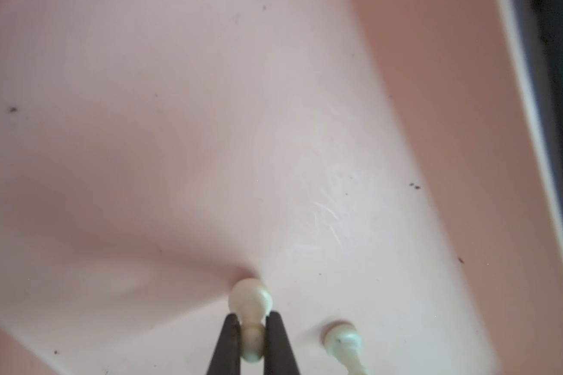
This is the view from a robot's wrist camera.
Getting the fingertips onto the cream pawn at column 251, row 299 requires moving 0.1 inches to the right, 0.1 inches up and 0.5 inches forward.
